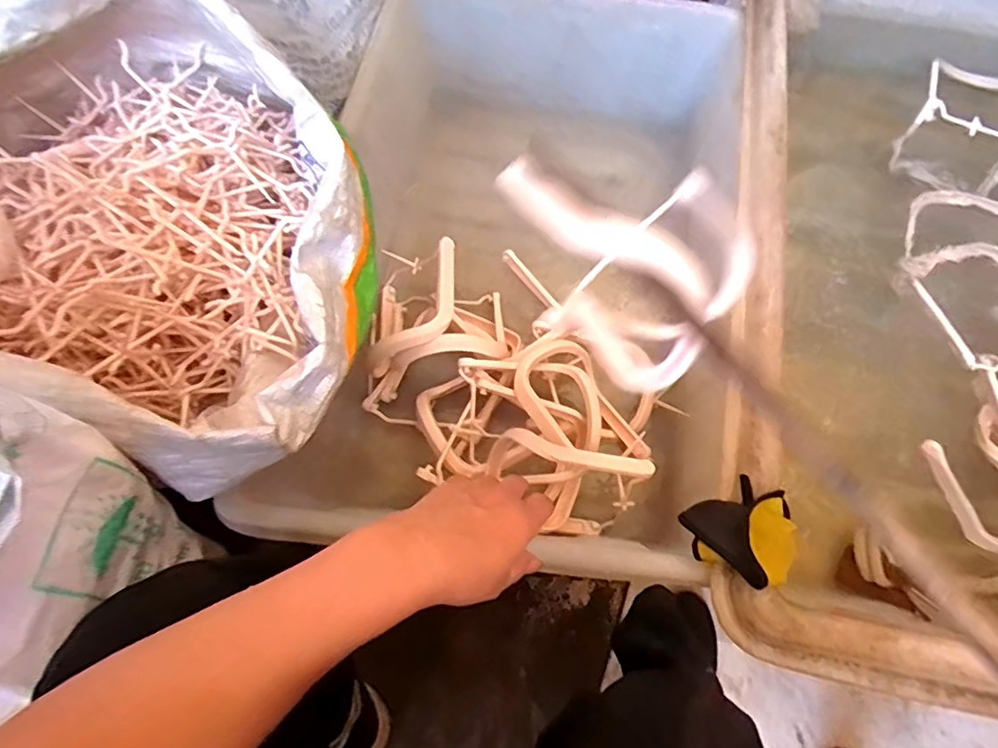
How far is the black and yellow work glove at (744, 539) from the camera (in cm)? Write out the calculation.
Edges: (680, 524), (795, 525)
Real size ≈ 11.7 cm
Size in pixels = √((795 - 680)² + (525 - 524)²) = 115 px
Focal length ≈ 550 px
Distance from the camera = focal length × real size / size in pixels = 550 × 11.7 / 115 = 56.0 cm
